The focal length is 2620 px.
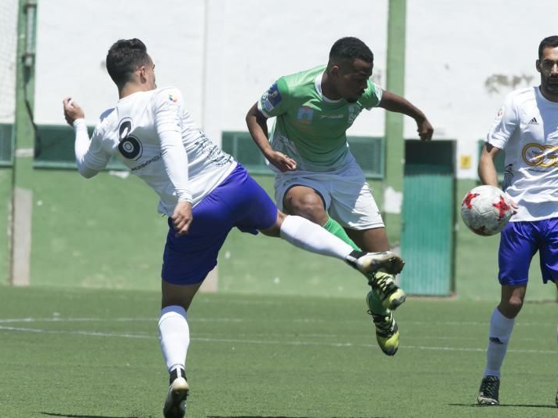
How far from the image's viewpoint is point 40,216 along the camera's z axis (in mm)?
49764

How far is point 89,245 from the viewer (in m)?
49.9

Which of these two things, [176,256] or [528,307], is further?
[528,307]

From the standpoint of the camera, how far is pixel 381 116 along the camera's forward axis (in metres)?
50.3

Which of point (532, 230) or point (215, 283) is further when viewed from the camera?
point (215, 283)

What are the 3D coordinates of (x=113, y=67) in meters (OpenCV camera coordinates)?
(-0.96, -0.83, 15.27)

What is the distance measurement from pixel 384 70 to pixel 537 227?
31.9 meters

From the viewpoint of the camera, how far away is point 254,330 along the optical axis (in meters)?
31.7

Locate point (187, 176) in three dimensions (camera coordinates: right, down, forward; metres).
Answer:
(-0.51, -0.18, 14.59)

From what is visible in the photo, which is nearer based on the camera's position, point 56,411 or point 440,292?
point 56,411

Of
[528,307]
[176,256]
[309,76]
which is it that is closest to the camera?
[176,256]

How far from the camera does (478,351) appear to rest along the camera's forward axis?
27.0m

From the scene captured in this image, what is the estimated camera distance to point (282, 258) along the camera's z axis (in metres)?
50.4

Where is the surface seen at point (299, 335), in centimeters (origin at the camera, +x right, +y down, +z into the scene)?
(24, 147, 3055)

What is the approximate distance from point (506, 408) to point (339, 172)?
11.2 feet

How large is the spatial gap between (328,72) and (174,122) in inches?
151

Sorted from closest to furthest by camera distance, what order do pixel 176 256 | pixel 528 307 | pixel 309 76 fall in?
pixel 176 256
pixel 309 76
pixel 528 307

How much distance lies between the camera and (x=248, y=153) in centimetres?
5019

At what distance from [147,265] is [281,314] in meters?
12.4

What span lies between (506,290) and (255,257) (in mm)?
32291

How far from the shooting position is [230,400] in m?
17.8

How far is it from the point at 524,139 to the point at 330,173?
2340 mm

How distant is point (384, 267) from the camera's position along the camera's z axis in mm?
15264
